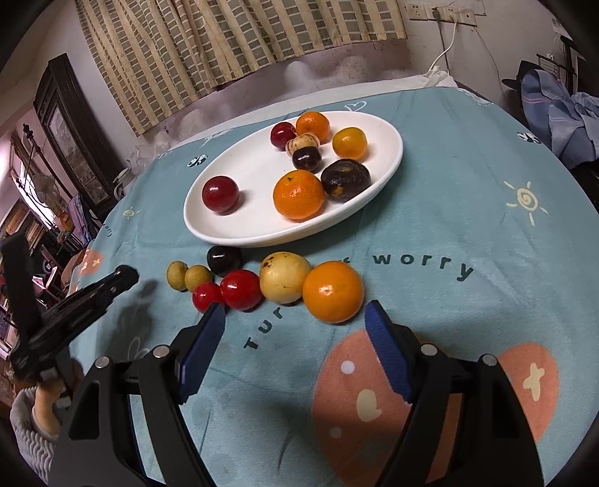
direction to move the orange at (x=333, y=288) to reach the red fruit at (x=240, y=286), left or right: left
The red fruit at (x=240, y=286) is offset from the dark fruit at (x=346, y=178), in the camera's directions, by 0.08m left, 0.08m down and 0.02m back.
The depth of the white plate at (x=252, y=163) relative to the dark fruit at (x=346, y=178), from the camera's perspective: farther.
